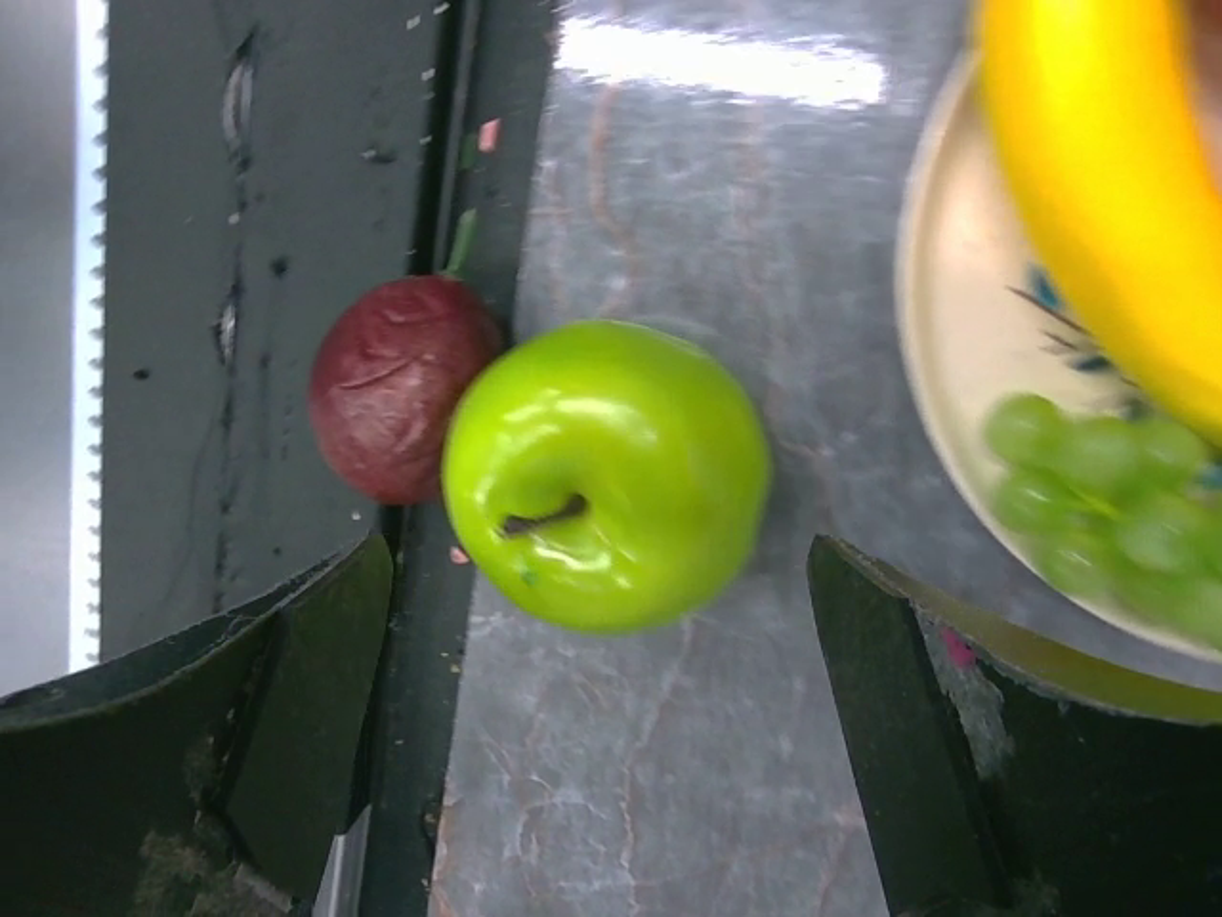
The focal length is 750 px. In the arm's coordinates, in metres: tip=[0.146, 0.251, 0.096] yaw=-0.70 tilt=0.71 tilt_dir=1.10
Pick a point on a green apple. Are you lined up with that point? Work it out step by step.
Green apple: pixel (608, 463)
Where the gripper would land if lowered straight down: (613, 541)
Offset right in the picture ≈ -0.001 m
Offset up in the picture ≈ 0.018 m
Picture right, in the arm's axes = (cos(yaw), sin(yaw)) = (cos(-0.70), sin(-0.70)) = (0.765, -0.644)
Picture up, in the arm's axes = (-sin(yaw), cos(yaw)) = (0.644, 0.765)
Move = offset right · picture right + offset up · picture up = -0.001 · (0.765, -0.644) + 0.018 · (0.644, 0.765) = (0.011, 0.014) m
Target = tip + move = (0.146, 0.251) + (0.011, 0.014) = (0.157, 0.265) m
Length of the move = √(0.011² + 0.014²) = 0.018 m
Lined up (within 0.02 m)? 0.018 < 0.02, so yes
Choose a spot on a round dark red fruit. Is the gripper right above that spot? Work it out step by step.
Round dark red fruit: pixel (409, 344)
Where the gripper would land if lowered straight down: (613, 541)
Offset right in the picture ≈ -0.060 m
Offset up in the picture ≈ 0.043 m
Picture right, in the arm's axes = (cos(yaw), sin(yaw)) = (cos(-0.70), sin(-0.70)) = (0.765, -0.644)
Picture up, in the arm's axes = (-sin(yaw), cos(yaw)) = (0.644, 0.765)
Move = offset right · picture right + offset up · picture up = -0.060 · (0.765, -0.644) + 0.043 · (0.644, 0.765) = (-0.018, 0.072) m
Target = tip + move = (0.146, 0.251) + (-0.018, 0.072) = (0.128, 0.323) m
Length of the move = √((-0.018)² + 0.072²) = 0.074 m
Lined up (within 0.02 m)? 0.074 ≥ 0.02, so no
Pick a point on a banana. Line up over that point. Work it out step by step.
Banana: pixel (1089, 85)
Where the gripper would land if lowered straight down: (613, 541)
Offset right in the picture ≈ 0.093 m
Offset up in the picture ≈ 0.093 m
Picture right, in the arm's axes = (cos(yaw), sin(yaw)) = (cos(-0.70), sin(-0.70)) = (0.765, -0.644)
Picture up, in the arm's axes = (-sin(yaw), cos(yaw)) = (0.644, 0.765)
Move = offset right · picture right + offset up · picture up = 0.093 · (0.765, -0.644) + 0.093 · (0.644, 0.765) = (0.131, 0.011) m
Target = tip + move = (0.146, 0.251) + (0.131, 0.011) = (0.277, 0.262) m
Length of the move = √(0.131² + 0.011²) = 0.131 m
Lined up before moving (within 0.02 m)? 0.131 ≥ 0.02, so no
